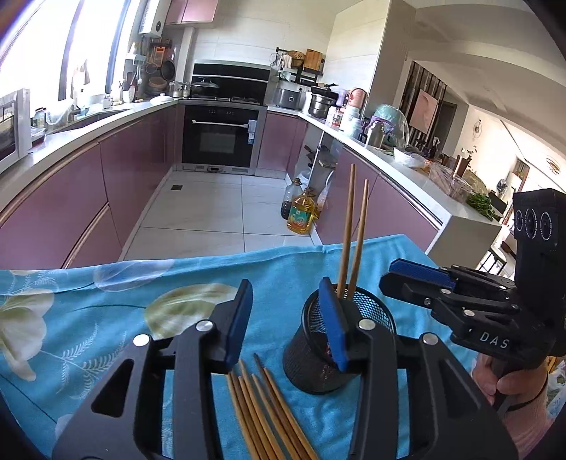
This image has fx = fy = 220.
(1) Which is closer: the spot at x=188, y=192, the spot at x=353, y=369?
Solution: spot at x=353, y=369
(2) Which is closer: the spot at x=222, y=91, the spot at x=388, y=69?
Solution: spot at x=388, y=69
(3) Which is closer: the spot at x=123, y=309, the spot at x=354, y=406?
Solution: spot at x=354, y=406
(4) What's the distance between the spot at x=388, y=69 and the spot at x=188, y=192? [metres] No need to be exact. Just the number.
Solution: 2.0
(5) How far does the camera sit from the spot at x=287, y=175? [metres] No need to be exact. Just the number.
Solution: 2.4
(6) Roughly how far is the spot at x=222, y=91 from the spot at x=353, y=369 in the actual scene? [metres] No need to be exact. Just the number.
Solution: 2.6
